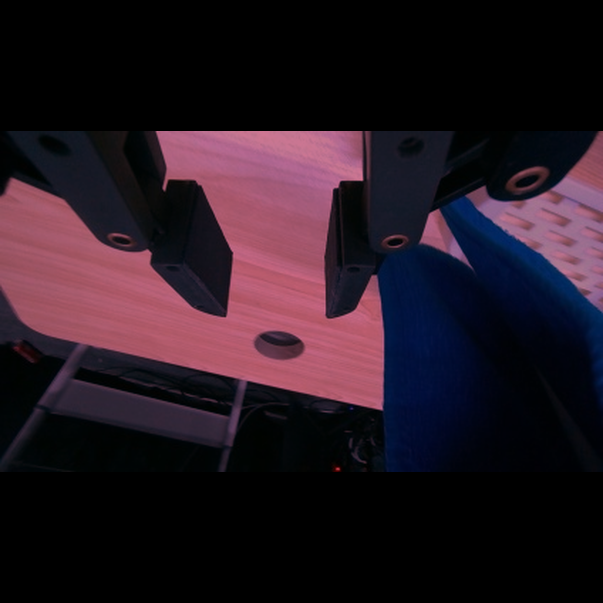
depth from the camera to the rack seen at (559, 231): 176 millimeters.
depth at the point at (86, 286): 261 millimeters.
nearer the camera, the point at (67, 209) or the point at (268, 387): The point at (67, 209).
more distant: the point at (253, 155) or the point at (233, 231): The point at (233, 231).
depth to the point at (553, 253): 188 millimeters.
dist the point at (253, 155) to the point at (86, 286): 194 millimeters.
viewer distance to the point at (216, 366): 343 millimeters.
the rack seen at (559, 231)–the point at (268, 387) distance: 1676 millimeters.
